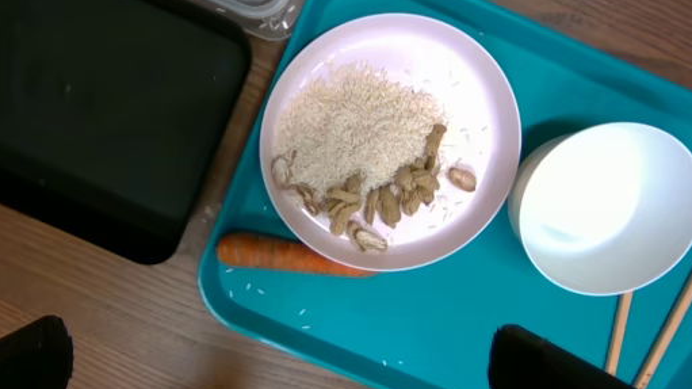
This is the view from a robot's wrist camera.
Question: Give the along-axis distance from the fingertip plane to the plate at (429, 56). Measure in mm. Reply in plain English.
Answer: In the pointing direction, the distance still to close between the jaws and the plate at (429, 56) is 251 mm.

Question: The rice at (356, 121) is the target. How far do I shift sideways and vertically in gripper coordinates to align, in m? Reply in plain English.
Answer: The alignment correction needed for the rice at (356, 121) in the gripper's own frame is 0.055 m right and 0.028 m down.

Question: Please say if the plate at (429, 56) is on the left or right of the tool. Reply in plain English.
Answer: In the photo, the plate at (429, 56) is found to the right of the gripper.

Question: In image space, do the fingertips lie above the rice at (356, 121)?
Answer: No.

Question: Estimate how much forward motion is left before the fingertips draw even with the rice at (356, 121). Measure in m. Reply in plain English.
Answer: The axial distance from the jaws to the rice at (356, 121) is 0.244 m.

